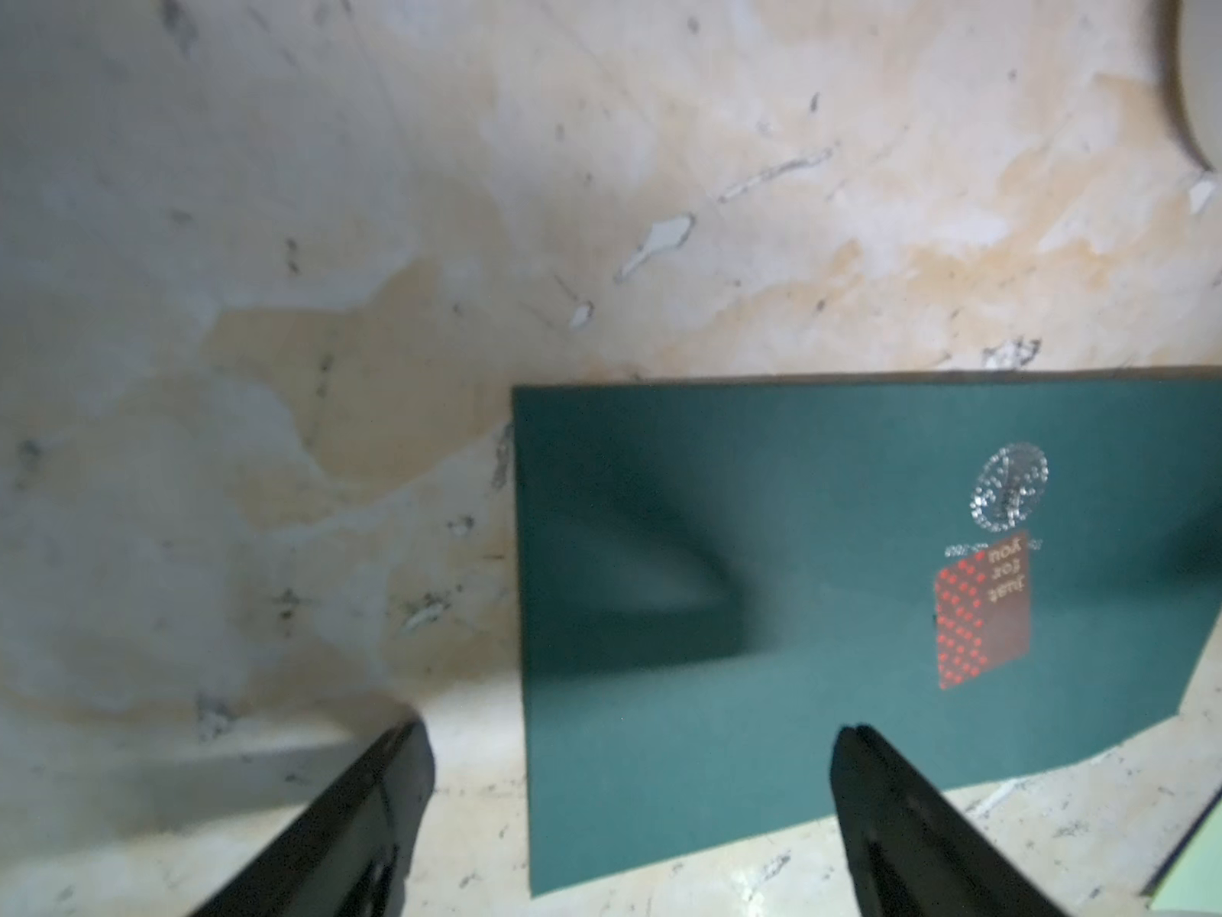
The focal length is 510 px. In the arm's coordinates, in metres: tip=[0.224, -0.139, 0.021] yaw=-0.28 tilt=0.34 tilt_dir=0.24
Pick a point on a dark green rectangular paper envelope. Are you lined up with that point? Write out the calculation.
Dark green rectangular paper envelope: pixel (741, 520)
Where the gripper would land: (625, 706)
Error right in the image ≈ 0.023 m
Error up in the image ≈ 0.036 m
Image right, in the arm's axes = (cos(yaw), sin(yaw)) = (cos(-0.28), sin(-0.28)) = (0.961, -0.276)
Image up, in the arm's axes = (-sin(yaw), cos(yaw)) = (0.276, 0.961)
Move = error right * image right + error up * image up = 0.023 * (0.961, -0.276) + 0.036 * (0.276, 0.961) = (0.032, 0.028) m
Goal = tip + move = (0.224, -0.139) + (0.032, 0.028) = (0.256, -0.111) m
Distance to move = sqrt(0.032^2 + 0.028^2) = 0.043 m
Lined up (within 0.02 m)? 0.043 >= 0.02, so no
